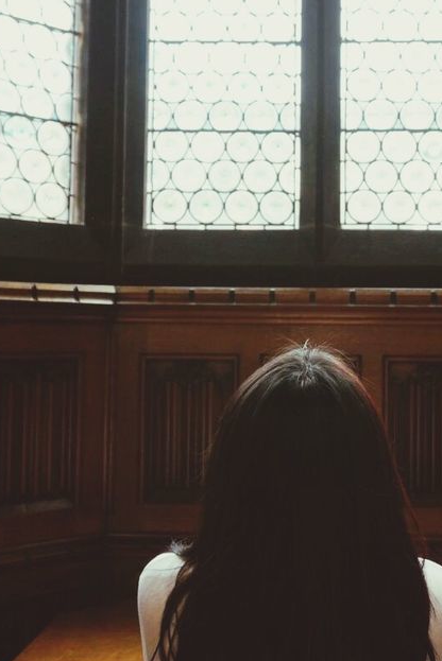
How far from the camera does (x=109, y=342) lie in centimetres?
299

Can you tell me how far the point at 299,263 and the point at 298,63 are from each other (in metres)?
0.75

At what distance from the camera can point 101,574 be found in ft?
9.76

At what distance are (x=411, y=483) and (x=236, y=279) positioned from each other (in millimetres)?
929

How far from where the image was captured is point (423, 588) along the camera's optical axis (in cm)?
120

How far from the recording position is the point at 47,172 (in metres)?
3.26

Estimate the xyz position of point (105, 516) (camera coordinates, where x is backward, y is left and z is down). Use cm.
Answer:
(-297, 36, 59)

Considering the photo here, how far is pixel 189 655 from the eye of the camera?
1206 mm

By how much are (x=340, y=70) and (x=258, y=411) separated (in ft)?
7.79

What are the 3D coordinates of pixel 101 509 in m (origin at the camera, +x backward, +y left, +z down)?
(-2.97, 0.37, 0.56)

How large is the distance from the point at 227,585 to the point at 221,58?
2533 millimetres

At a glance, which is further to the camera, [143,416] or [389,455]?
[143,416]

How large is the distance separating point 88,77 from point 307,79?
791 mm

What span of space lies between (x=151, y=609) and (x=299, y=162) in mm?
2278

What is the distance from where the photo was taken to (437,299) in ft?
9.44

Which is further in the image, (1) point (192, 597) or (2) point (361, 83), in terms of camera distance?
(2) point (361, 83)

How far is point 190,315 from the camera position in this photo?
2.97 m

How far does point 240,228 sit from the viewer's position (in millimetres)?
3271

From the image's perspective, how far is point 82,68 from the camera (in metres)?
3.31

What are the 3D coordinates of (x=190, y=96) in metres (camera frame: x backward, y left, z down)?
(-3.34, 0.11, -0.87)
